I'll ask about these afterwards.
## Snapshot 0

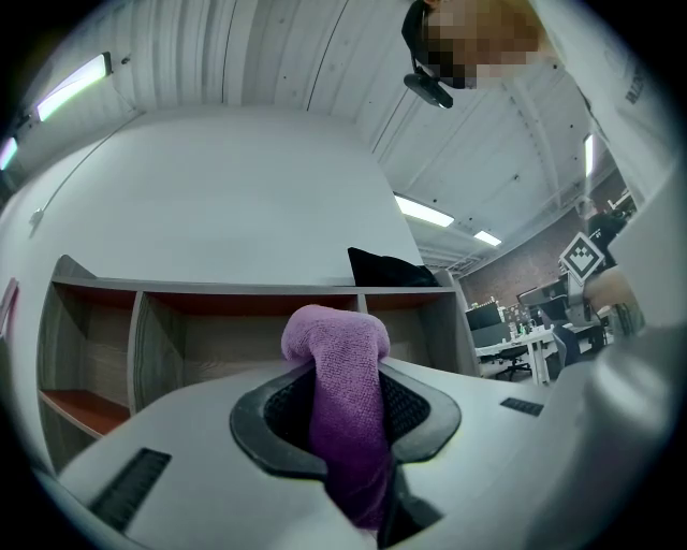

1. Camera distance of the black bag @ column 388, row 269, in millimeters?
355 mm
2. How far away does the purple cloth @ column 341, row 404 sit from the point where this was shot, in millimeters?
72 mm
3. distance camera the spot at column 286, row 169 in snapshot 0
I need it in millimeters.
526 mm
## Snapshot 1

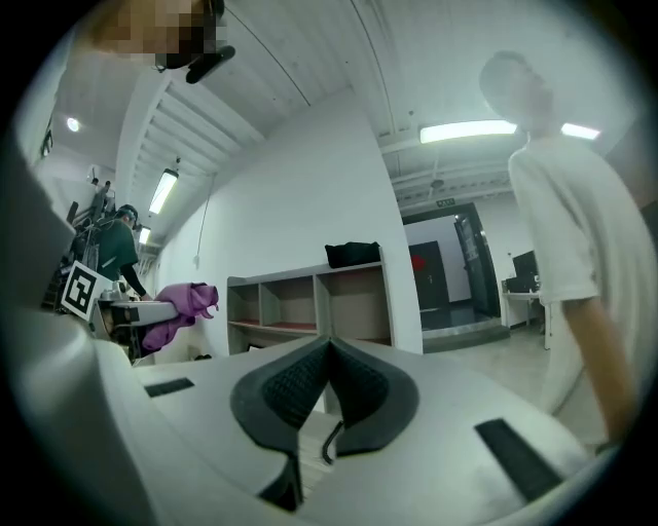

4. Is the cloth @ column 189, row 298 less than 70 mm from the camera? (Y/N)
N
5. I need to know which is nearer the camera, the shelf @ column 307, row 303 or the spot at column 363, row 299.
The spot at column 363, row 299
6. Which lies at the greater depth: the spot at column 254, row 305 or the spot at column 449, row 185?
The spot at column 449, row 185
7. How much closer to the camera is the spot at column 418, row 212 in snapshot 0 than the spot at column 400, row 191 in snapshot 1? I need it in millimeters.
766 mm
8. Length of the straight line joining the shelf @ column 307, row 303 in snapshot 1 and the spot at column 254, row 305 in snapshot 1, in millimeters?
370 mm
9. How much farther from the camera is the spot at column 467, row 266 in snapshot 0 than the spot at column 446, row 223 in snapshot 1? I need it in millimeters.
1193 mm
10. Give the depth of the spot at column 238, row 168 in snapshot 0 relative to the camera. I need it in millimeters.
453 mm
